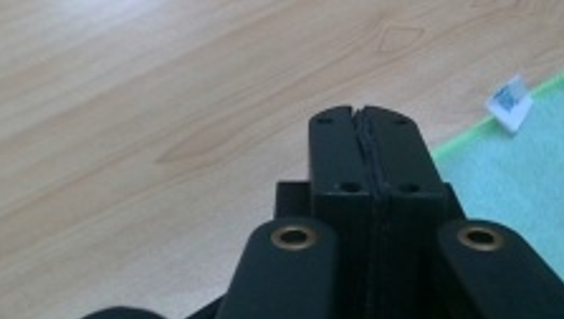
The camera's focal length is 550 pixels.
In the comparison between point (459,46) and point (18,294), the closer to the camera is point (18,294).
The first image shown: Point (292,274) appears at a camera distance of 7.1 centimeters.
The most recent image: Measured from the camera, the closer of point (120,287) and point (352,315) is point (352,315).
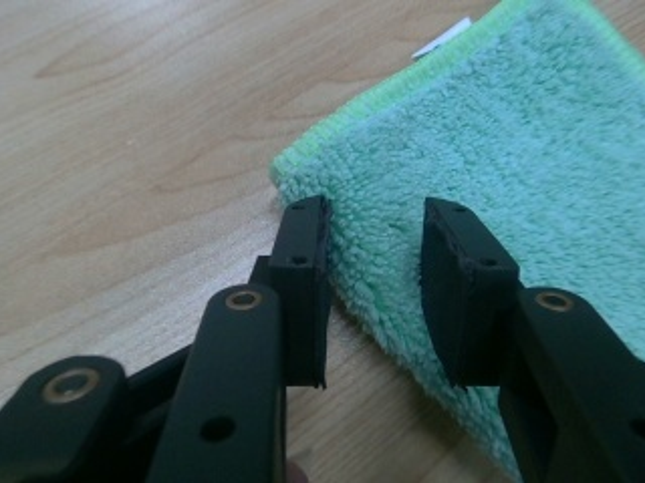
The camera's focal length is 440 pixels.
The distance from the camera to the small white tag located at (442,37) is 14.9 centimeters.
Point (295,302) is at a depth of 7.8 centimeters.
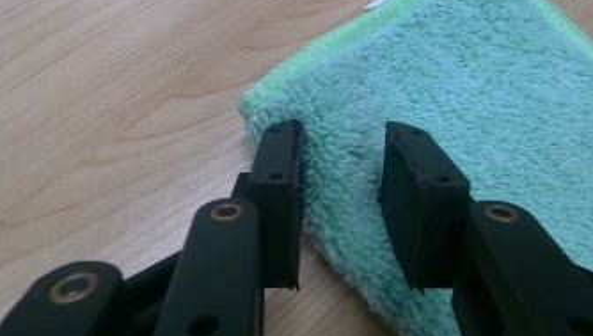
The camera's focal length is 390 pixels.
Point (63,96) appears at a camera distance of 13.2 centimeters.
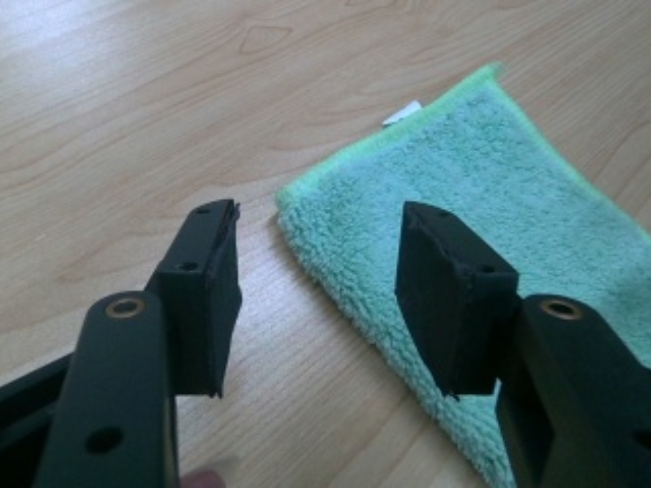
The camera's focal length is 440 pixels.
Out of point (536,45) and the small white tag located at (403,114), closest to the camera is the small white tag located at (403,114).
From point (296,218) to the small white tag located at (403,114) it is 8.1 centimeters.
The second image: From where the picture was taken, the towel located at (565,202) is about 11.7 centimeters away.
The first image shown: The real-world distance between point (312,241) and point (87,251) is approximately 16.9 centimeters.
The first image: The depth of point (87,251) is 22.4 centimeters.
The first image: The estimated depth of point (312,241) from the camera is 7.8 centimeters.
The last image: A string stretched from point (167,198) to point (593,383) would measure 14.2 centimeters.
